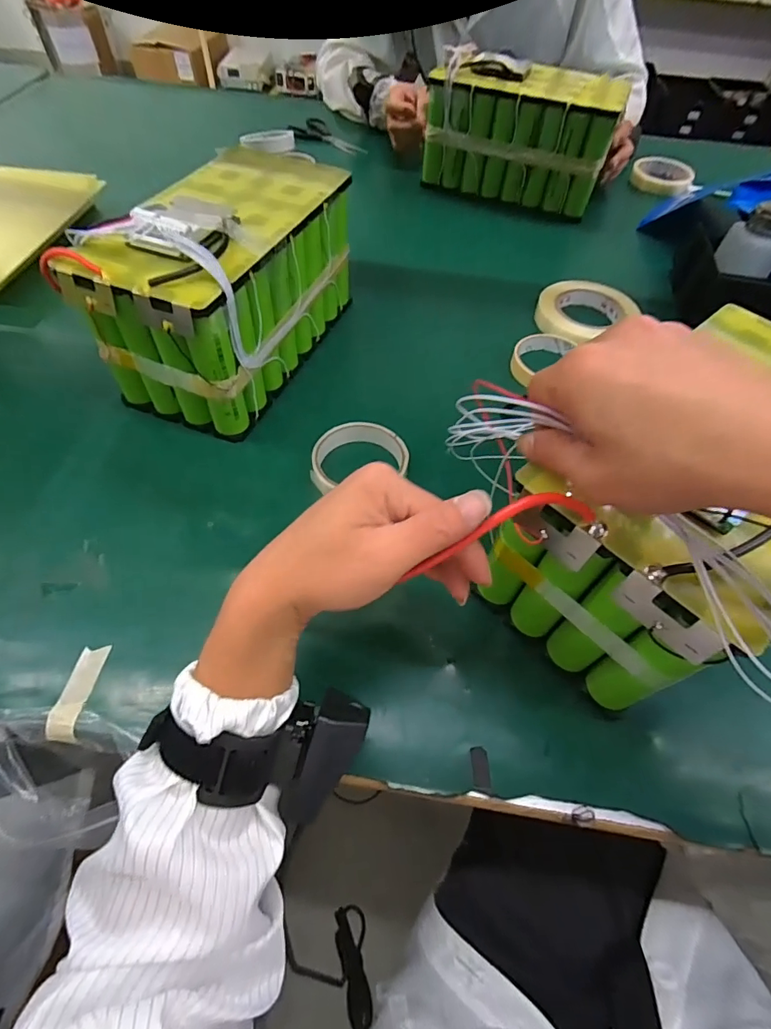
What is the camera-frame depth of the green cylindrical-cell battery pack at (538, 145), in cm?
71.9
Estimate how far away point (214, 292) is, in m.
0.412
